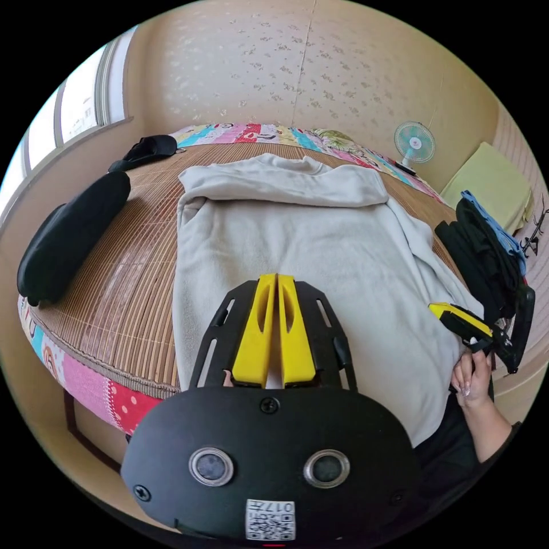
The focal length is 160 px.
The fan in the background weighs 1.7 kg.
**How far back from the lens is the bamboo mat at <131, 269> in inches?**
7.7

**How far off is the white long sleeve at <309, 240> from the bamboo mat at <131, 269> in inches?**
11.6

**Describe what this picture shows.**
A light-coloured garment is spread out on a bed, with a gripper in front of it, dark items on either side and a fan in the background.

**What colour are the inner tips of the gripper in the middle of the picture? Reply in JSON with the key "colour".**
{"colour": "yellow"}

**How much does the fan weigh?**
The fan weighs 1.7 kg.

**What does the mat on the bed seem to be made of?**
It seems to be made of bamboo strips.

